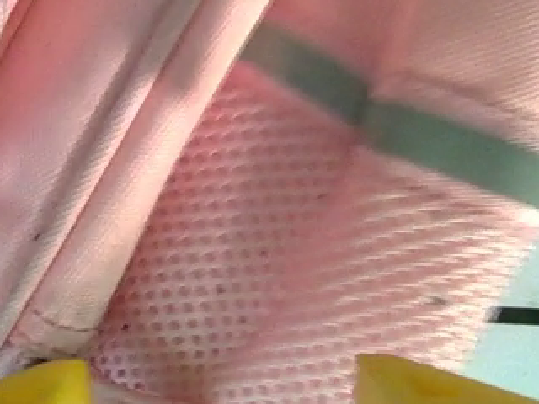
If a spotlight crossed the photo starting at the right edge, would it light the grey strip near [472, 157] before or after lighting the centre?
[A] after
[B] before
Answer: B
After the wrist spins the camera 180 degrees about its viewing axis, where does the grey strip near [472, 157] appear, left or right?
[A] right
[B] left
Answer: B
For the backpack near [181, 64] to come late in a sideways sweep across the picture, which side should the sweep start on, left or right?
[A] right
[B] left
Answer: A
